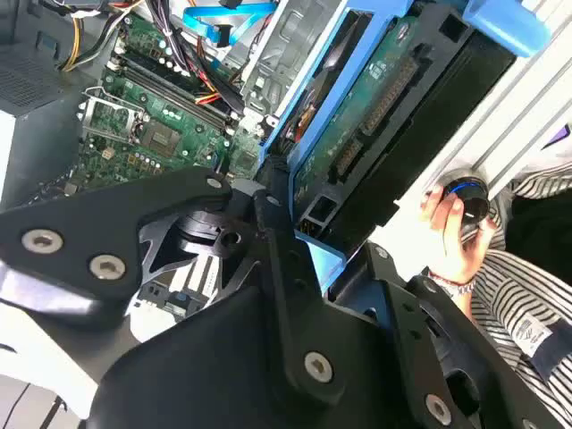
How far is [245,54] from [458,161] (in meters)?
0.317

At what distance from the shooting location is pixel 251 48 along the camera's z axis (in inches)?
16.19

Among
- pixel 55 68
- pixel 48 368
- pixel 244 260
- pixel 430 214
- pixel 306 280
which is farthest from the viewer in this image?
pixel 430 214

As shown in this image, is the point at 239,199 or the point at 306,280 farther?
the point at 239,199

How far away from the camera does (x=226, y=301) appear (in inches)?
2.98

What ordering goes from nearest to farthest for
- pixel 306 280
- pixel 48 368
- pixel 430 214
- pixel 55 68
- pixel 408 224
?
pixel 48 368 → pixel 306 280 → pixel 55 68 → pixel 430 214 → pixel 408 224

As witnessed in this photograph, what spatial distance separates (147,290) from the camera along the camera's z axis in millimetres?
432

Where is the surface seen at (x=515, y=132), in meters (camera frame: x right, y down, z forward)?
(0.305, -0.106, 0.464)

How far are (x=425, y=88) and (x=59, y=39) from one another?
46.7 centimetres

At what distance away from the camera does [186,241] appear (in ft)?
0.350

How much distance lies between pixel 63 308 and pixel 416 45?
10.1 centimetres

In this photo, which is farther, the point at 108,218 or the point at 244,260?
the point at 244,260

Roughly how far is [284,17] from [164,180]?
22.4cm

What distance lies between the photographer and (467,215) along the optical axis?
1.544 ft

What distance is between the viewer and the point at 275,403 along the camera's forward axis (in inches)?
2.37

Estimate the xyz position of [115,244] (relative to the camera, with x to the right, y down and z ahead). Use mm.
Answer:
(-34, 6, 71)

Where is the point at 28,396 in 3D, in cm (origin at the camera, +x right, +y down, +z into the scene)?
(-89.1, 63.9, 122.0)

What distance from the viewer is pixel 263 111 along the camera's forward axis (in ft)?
0.985

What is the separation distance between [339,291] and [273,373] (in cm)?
6.4

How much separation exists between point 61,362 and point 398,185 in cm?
9.6

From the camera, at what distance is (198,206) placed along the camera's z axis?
3.89 inches

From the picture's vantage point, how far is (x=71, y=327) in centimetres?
6.2
